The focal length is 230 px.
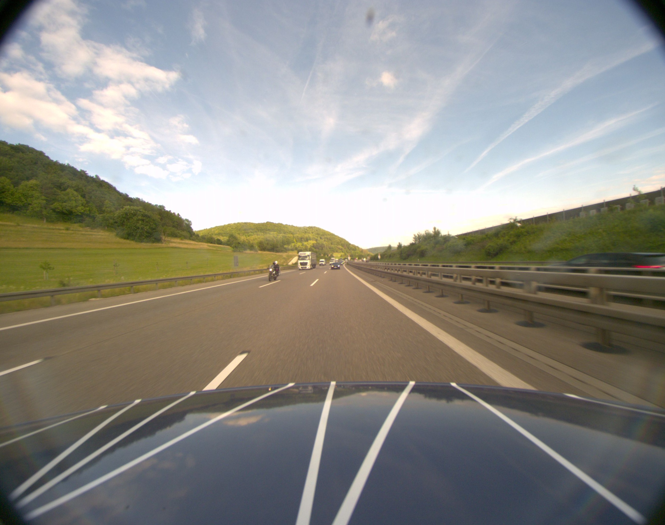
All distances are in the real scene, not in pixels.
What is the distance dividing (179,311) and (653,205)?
42511 mm

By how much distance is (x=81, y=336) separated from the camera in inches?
231

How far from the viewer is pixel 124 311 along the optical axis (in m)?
9.11

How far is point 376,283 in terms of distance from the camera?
16.5 meters

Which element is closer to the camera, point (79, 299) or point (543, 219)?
point (79, 299)

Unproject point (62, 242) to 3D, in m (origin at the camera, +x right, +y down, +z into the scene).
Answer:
(-85.52, -7.25, 73.58)

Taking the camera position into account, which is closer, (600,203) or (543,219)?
(600,203)

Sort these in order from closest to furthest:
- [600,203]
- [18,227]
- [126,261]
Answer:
[600,203], [126,261], [18,227]

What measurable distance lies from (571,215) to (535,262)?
17561 millimetres

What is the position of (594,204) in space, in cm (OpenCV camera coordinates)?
(3467, -803, 3106)

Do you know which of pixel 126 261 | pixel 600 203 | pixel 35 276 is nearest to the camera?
pixel 600 203

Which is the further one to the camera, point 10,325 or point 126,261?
point 126,261

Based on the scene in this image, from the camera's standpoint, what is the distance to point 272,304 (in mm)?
9651

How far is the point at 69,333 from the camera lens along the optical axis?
244 inches

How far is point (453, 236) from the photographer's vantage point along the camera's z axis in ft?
219

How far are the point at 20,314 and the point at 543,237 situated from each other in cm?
4894

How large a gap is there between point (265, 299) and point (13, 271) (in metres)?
54.7

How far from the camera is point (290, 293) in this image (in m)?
12.7

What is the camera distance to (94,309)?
9.79m

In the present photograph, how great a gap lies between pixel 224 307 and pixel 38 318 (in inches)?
240

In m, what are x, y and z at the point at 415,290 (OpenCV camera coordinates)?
(4.03, 1.24, 11.55)

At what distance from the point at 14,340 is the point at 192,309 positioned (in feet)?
13.3

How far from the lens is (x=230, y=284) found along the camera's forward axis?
19781 mm
